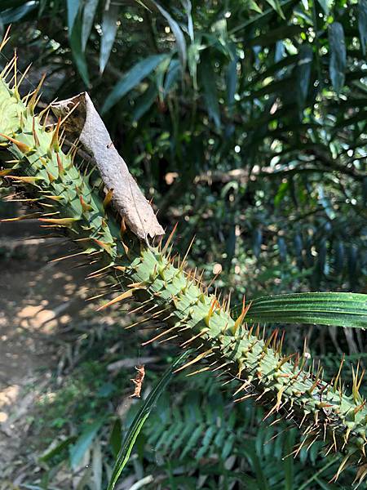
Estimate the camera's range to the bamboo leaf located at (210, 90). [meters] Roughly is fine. 1.8
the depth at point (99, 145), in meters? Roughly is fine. 1.0
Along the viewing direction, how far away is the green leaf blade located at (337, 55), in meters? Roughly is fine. 1.6
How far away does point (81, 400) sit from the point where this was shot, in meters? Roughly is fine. 2.4
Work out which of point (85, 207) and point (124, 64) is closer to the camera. point (85, 207)
